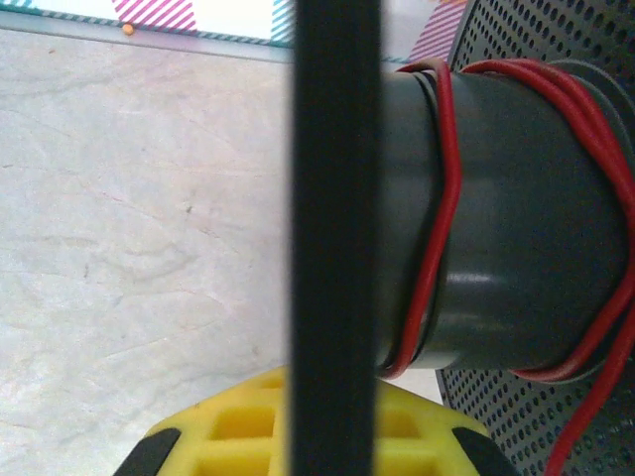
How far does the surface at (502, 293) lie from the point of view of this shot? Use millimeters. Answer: 85
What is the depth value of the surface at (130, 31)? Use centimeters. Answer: 45.0
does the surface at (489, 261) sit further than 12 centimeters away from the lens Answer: No.
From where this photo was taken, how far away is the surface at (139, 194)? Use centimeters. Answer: 39.8
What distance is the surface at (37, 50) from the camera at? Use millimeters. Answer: 416
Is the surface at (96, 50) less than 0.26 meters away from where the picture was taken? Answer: No.
